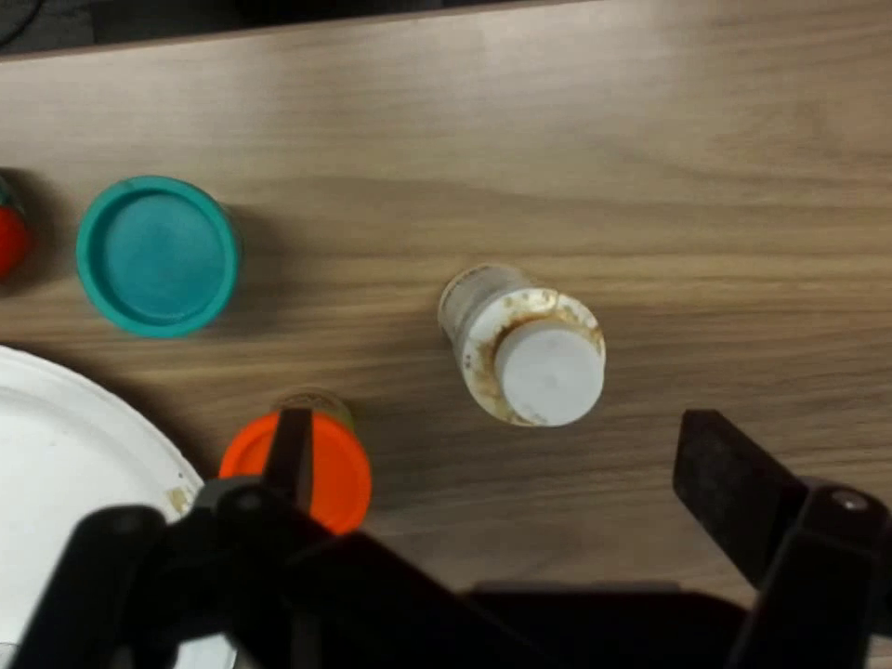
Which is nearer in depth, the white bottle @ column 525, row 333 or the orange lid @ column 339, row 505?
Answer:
The white bottle.
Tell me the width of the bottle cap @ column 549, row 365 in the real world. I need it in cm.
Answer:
2.9cm.
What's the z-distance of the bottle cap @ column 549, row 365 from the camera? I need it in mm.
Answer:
178mm.
